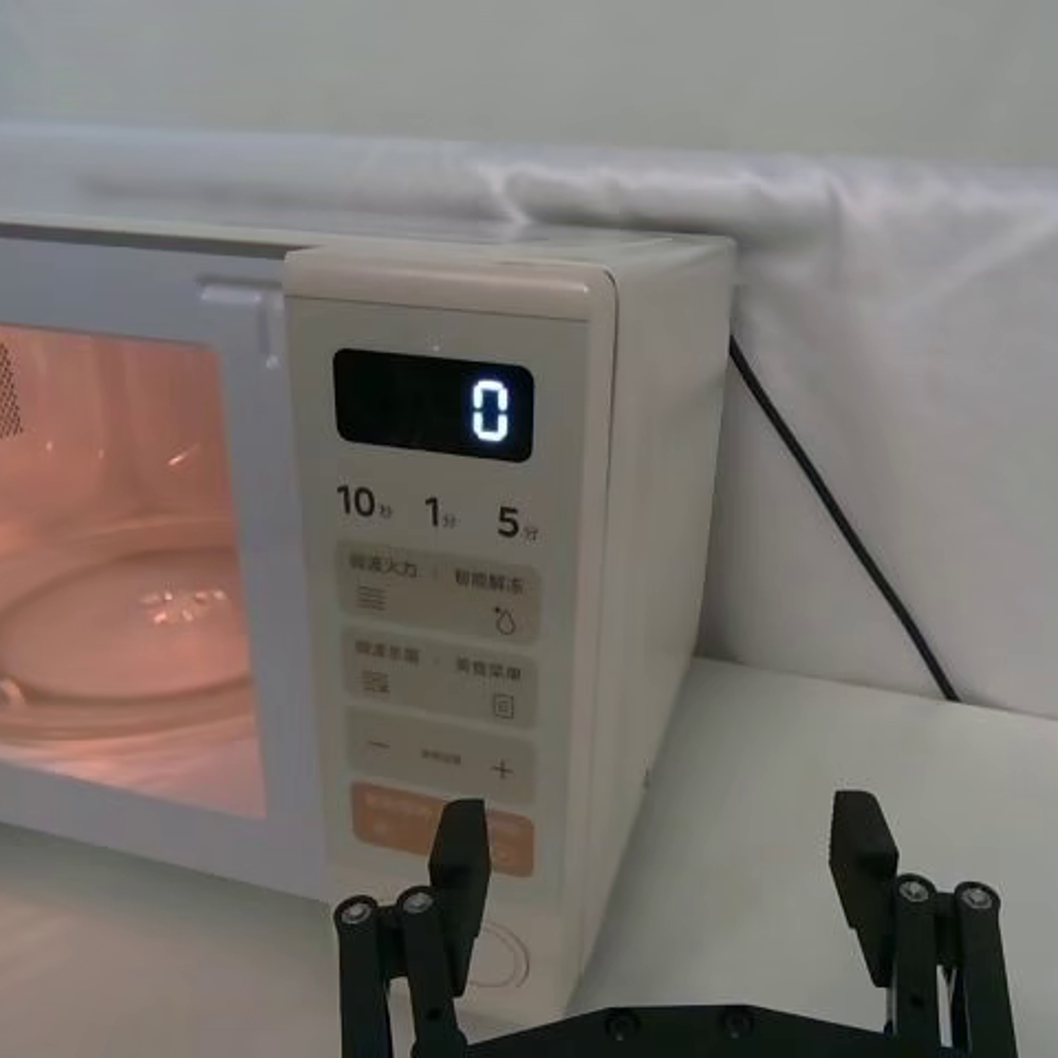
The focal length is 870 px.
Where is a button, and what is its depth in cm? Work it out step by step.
Location: (395, 748)
Opposite edges: (349, 738), (533, 774)
Size in pixels = √((533 − 349)² + (774 − 738)²) = 187 px
True size ≈ 5.7 cm
Distance = focal length × true size ÷ size in pixels = 870 × 5.7 ÷ 187 = 26.5 cm
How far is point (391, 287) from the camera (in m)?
0.207
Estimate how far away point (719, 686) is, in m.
0.536
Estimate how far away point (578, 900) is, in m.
0.269
